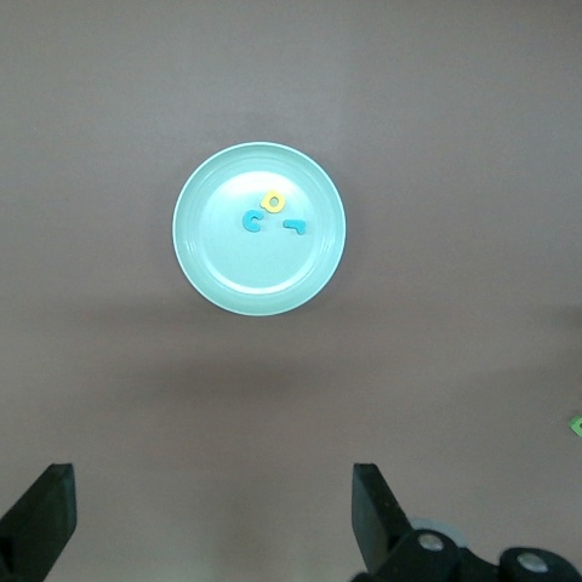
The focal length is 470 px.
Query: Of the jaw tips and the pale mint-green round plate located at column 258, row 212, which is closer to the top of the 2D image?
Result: the pale mint-green round plate located at column 258, row 212
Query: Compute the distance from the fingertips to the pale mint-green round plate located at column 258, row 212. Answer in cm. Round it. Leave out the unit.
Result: 41
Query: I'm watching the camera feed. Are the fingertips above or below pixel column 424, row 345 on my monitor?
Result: below
